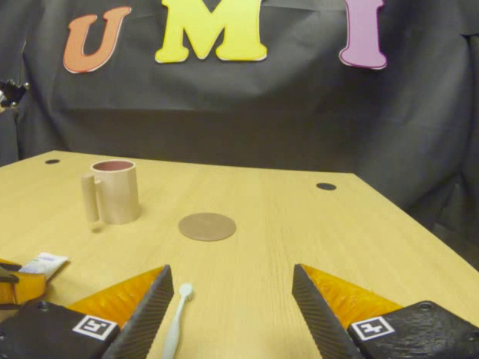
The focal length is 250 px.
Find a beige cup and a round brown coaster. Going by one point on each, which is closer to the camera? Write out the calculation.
Beige cup: pixel (113, 190), depth ~ 31.4 cm
Round brown coaster: pixel (206, 226), depth ~ 34.7 cm
Compare the depths: 31.4 < 34.7
Answer: beige cup
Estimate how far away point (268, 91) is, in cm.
65.0
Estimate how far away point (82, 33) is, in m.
0.732
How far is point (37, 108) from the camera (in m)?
0.804
